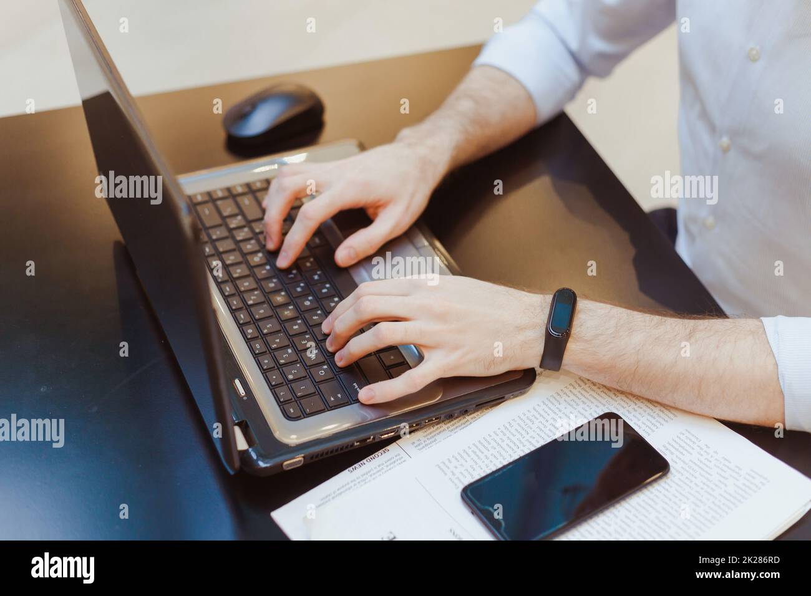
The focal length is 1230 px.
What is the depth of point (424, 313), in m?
0.966
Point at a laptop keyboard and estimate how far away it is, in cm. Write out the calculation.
Location: (282, 305)
Endpoints: (214, 190), (344, 405)
Apparent size = √((344 − 214)² + (405 − 190)²) = 251 px
Actual size ≈ 20.4 cm
Distance from the camera = focal length × actual size ÷ apparent size = 1230 × 20.4 ÷ 251 = 100.0 cm
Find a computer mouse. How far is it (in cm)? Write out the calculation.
Location: (274, 115)
Endpoints: (226, 128), (322, 103)
Apparent size = √((322 − 226)² + (128 − 103)²) = 99 px
Actual size ≈ 9.6 cm
Distance from the camera = focal length × actual size ÷ apparent size = 1230 × 9.6 ÷ 99 = 119.3 cm
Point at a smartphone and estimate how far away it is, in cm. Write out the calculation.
Location: (565, 480)
Endpoints: (476, 515), (651, 446)
Apparent size = √((651 − 476)² + (515 − 446)²) = 188 px
Actual size ≈ 13.6 cm
Distance from the camera = focal length × actual size ÷ apparent size = 1230 × 13.6 ÷ 188 = 89.0 cm
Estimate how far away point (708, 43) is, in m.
1.163
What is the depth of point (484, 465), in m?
0.903
